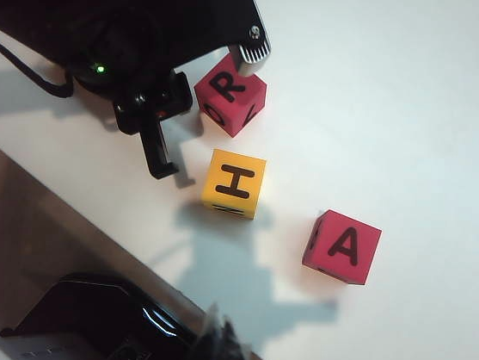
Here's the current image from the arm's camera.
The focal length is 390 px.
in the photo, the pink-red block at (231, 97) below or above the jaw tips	above
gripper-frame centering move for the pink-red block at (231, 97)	left: 0.02 meters, then down: 0.05 meters
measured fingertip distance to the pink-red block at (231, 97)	0.30 meters
